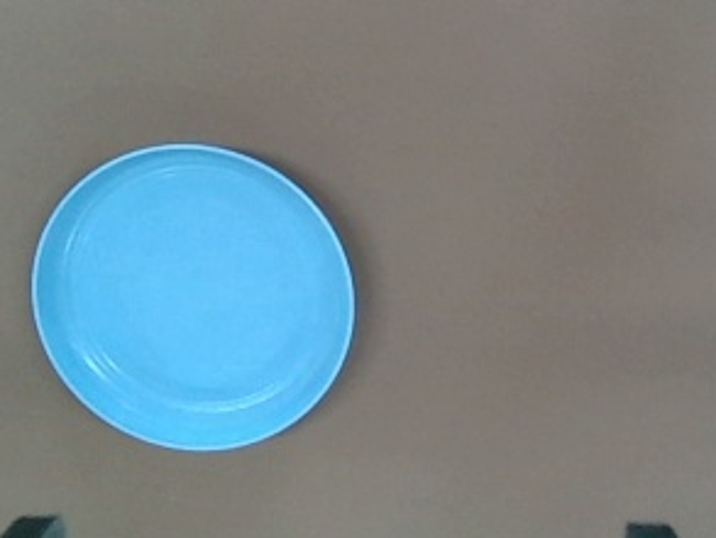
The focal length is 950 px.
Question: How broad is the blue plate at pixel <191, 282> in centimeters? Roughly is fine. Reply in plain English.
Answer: roughly 20 cm

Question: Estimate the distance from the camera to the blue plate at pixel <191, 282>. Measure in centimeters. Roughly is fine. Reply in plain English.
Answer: It's about 60 cm away.

